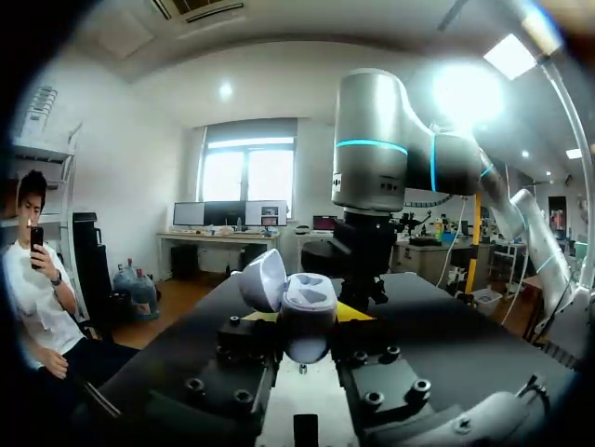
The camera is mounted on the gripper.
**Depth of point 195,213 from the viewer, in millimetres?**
2475 millimetres

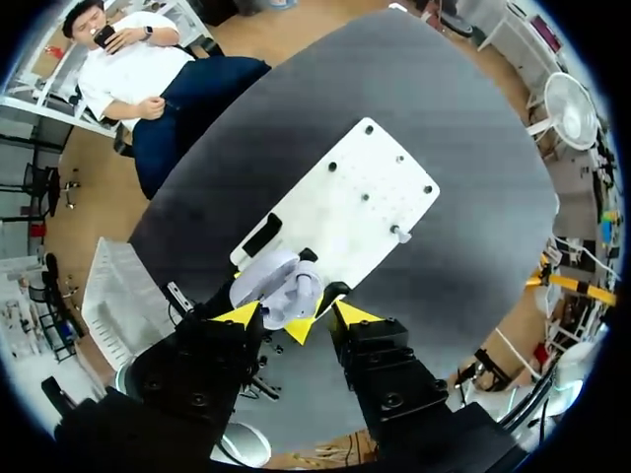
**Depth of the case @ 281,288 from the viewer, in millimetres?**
116 millimetres

